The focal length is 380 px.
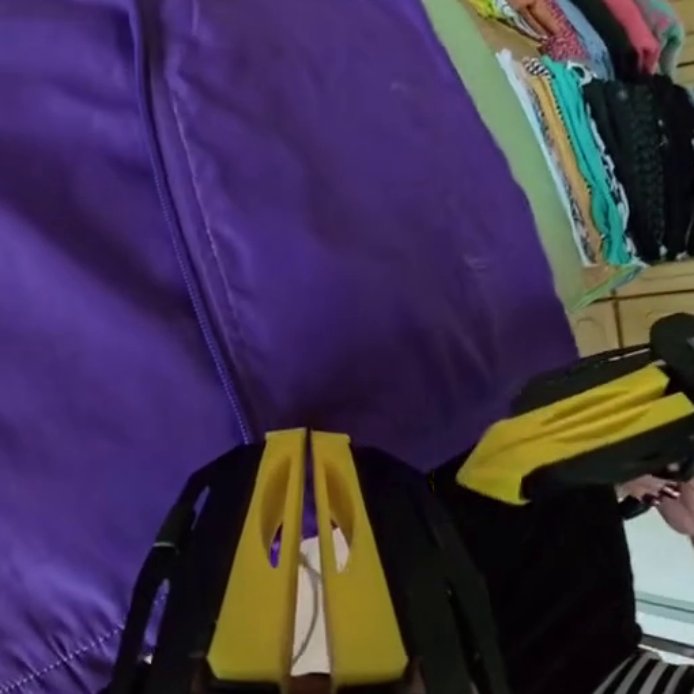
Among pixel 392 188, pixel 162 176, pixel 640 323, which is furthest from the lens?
pixel 640 323

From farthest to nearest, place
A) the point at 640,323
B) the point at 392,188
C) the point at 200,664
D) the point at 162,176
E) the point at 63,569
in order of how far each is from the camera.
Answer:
the point at 640,323 → the point at 392,188 → the point at 162,176 → the point at 63,569 → the point at 200,664

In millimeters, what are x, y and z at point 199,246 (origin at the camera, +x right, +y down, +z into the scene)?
(-59, -44, 152)

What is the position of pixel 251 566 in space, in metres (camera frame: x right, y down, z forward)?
(-0.020, 0.045, 0.069)

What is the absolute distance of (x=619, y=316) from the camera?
119.0cm

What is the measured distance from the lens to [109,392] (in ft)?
0.41

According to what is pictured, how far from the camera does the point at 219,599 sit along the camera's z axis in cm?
6.0

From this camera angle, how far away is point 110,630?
0.11 m

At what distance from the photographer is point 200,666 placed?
0.153ft

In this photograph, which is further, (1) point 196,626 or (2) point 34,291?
(2) point 34,291

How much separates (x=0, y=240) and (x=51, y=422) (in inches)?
2.96

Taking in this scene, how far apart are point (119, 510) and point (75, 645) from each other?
0.07m

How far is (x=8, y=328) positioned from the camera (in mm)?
107

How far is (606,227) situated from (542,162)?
0.13 meters

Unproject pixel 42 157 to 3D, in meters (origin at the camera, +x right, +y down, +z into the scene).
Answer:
(-0.121, -0.090, 0.122)

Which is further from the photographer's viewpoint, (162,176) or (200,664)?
(162,176)

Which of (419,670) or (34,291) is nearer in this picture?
(419,670)

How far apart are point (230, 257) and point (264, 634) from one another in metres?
0.14

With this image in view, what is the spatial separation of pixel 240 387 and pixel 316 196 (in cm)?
10.6

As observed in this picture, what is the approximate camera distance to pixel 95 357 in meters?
0.12

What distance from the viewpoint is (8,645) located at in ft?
0.26

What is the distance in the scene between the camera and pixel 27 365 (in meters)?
0.11
